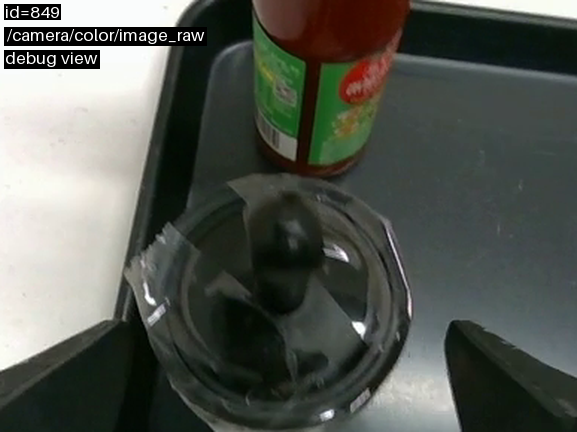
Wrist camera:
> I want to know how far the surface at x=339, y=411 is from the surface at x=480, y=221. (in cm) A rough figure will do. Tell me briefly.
Looks like 17 centimeters.
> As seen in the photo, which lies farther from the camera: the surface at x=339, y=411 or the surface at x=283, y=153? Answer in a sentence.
The surface at x=283, y=153 is the more distant one.
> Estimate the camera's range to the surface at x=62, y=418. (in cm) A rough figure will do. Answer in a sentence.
It's about 11 centimeters away.
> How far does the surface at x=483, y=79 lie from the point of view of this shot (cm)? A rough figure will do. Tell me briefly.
Roughly 30 centimeters from the viewpoint.
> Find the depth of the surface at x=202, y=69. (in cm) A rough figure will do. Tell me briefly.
Depth: 28 centimeters.
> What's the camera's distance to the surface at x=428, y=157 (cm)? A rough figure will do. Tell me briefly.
Estimated at 28 centimeters.
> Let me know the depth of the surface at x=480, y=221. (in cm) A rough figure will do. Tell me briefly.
Approximately 26 centimeters.
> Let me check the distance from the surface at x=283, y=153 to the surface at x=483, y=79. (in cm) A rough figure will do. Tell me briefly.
Just about 12 centimeters.
